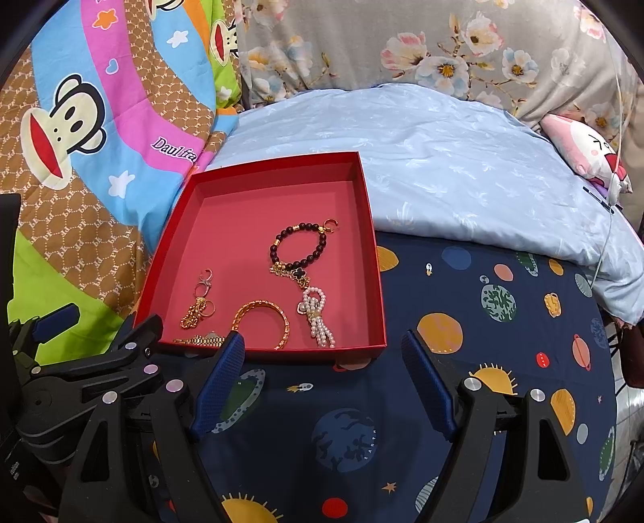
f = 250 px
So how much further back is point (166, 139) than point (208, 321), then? about 151 mm
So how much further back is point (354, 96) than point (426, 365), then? about 676 mm
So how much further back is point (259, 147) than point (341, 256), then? about 204 mm
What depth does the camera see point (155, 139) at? about 382 mm
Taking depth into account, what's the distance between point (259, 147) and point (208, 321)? about 394 mm
